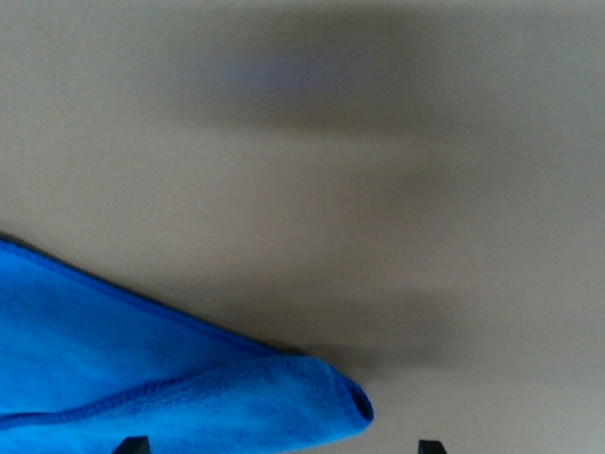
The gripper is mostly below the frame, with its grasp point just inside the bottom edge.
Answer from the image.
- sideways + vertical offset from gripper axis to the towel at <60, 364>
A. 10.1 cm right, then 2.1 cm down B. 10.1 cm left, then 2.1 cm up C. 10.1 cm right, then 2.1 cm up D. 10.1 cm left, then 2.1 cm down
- B
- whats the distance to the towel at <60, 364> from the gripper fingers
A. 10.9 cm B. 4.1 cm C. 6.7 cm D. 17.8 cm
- A
